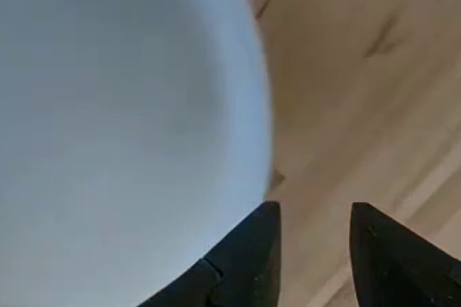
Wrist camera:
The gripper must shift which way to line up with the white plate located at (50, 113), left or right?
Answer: Looks like left.
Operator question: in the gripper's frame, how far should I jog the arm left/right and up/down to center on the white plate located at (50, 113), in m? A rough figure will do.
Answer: Go 0.07 meters to the left and 0.02 meters up.
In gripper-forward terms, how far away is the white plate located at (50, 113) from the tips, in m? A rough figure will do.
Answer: Looks like 0.02 meters.
